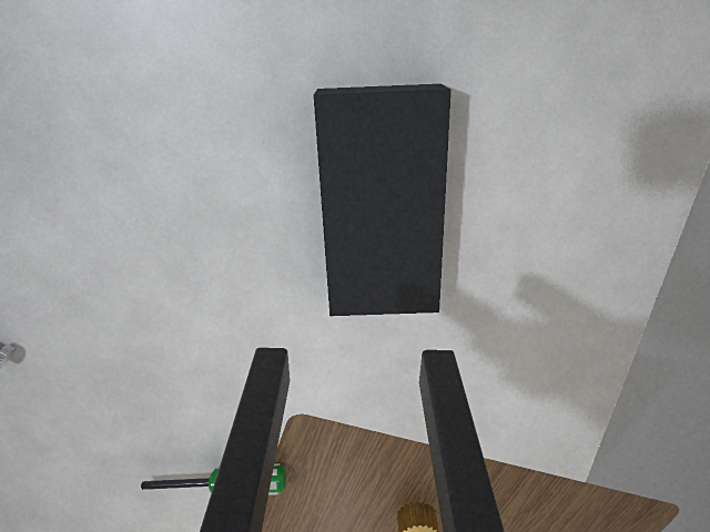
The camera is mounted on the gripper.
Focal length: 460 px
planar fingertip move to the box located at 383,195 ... right 1 inch and up 1 inch
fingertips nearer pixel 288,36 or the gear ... pixel 288,36
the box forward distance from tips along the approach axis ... 5 inches
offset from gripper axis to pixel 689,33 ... right 7 inches and up 4 inches
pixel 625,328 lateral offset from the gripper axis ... right 8 inches
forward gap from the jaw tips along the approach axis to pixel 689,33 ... 6 inches
